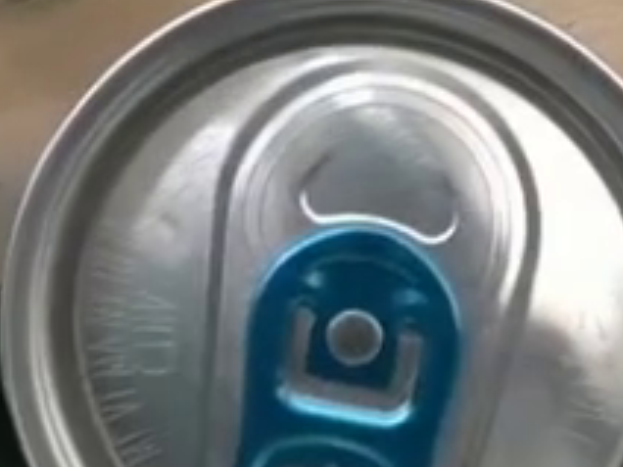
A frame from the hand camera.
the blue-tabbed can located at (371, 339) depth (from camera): 0.077 meters
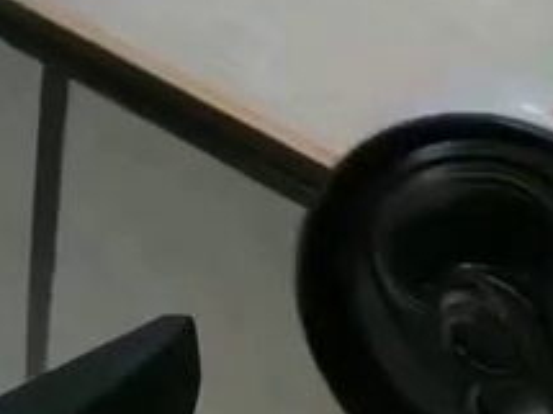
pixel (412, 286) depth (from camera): 0.106 meters
